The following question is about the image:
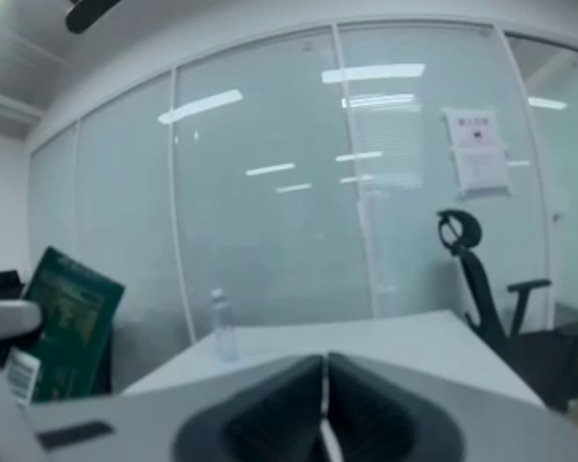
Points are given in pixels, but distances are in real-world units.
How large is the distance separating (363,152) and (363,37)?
760 mm

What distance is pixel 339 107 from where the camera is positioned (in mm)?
1195

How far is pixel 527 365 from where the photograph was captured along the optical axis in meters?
0.589

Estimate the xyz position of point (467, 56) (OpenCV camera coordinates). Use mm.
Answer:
(1025, -1075, 1011)

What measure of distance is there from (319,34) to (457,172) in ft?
3.833

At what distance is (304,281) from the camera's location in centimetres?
122.8

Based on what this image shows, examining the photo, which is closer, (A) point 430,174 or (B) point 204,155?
(A) point 430,174

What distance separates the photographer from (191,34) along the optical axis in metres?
1.498

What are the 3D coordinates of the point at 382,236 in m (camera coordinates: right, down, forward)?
(0.469, 0.027, 1.134)

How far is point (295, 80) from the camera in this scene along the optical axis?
1.260 m

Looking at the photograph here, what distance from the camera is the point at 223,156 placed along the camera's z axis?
1.353m

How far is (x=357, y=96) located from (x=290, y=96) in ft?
1.223

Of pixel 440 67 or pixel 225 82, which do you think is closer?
pixel 440 67

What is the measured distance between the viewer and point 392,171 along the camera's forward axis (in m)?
1.126

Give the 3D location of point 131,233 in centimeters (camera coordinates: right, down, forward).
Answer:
(-108.9, 1.1, 154.1)

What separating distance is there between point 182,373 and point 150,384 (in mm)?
102

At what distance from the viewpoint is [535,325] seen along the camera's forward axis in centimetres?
89.0

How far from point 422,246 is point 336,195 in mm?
513

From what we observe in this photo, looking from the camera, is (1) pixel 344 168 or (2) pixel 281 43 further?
(2) pixel 281 43

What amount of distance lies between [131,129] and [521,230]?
8.540 ft

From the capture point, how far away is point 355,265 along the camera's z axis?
3.822 feet
